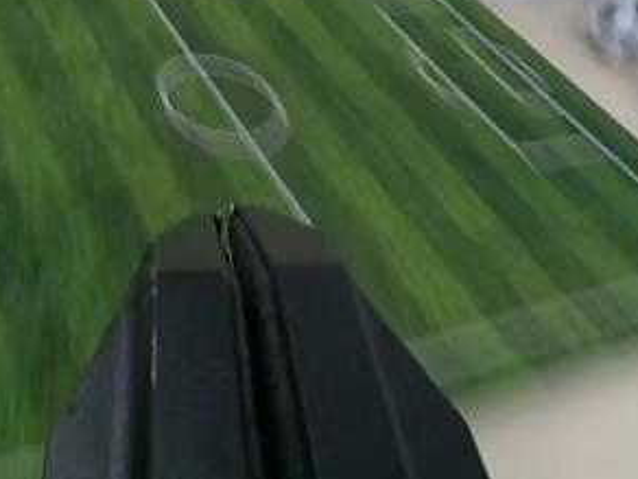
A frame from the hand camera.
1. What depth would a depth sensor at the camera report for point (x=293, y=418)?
About 2.5 inches
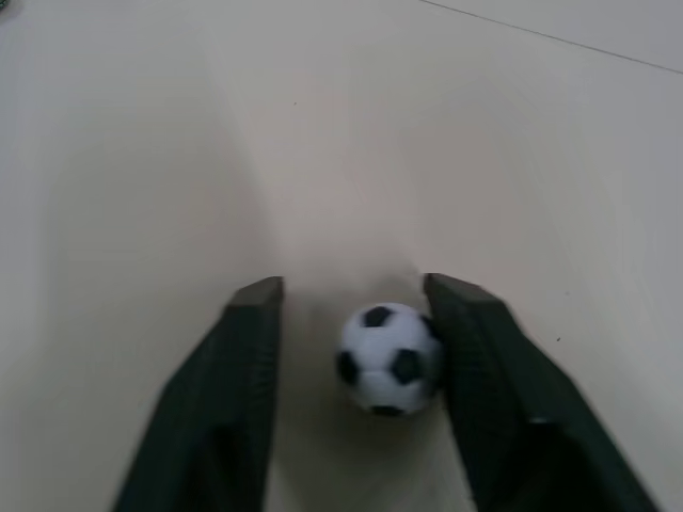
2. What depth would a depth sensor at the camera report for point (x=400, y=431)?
About 3.4 inches
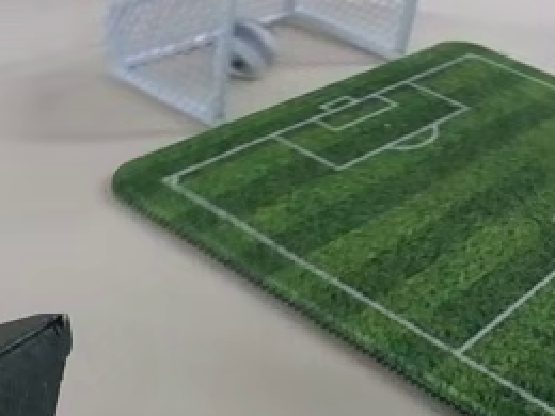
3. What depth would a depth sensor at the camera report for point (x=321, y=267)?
About 8.6 inches
